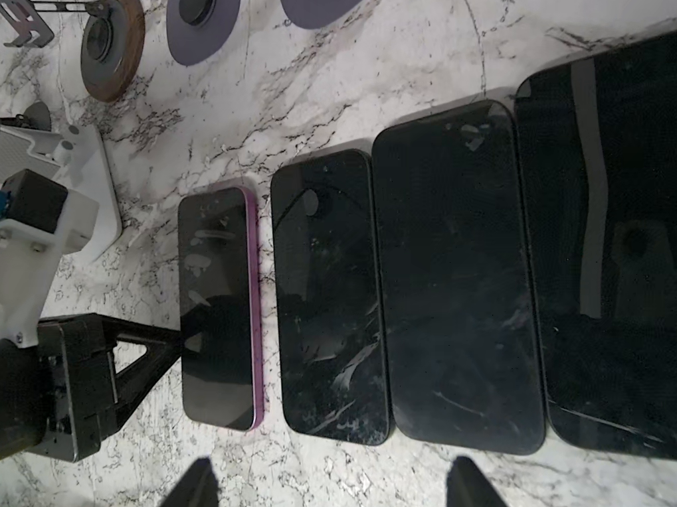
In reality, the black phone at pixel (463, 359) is 68 mm wide.
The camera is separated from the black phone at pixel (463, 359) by 203 mm.
